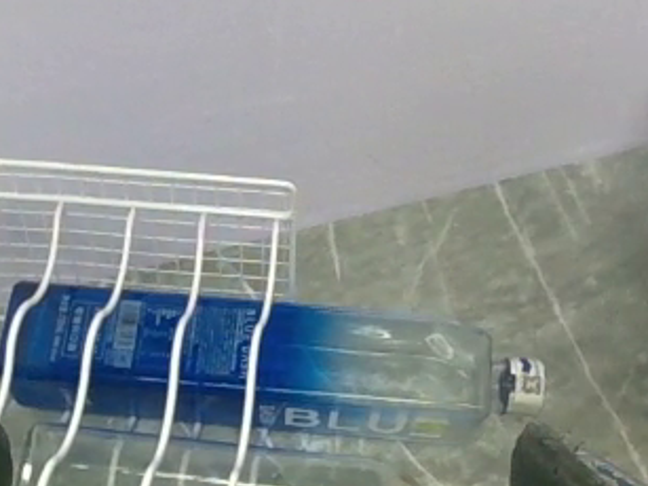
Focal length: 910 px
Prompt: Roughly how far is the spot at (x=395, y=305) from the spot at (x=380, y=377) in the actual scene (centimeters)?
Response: about 13.9 cm

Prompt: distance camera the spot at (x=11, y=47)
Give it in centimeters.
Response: about 54.1 cm

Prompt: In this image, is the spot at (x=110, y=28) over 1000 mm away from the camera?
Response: no

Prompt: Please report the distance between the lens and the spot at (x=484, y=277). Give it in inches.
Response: about 26.4 in

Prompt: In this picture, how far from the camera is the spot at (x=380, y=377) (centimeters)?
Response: about 51.0 cm

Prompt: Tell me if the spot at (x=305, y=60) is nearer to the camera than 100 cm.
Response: yes

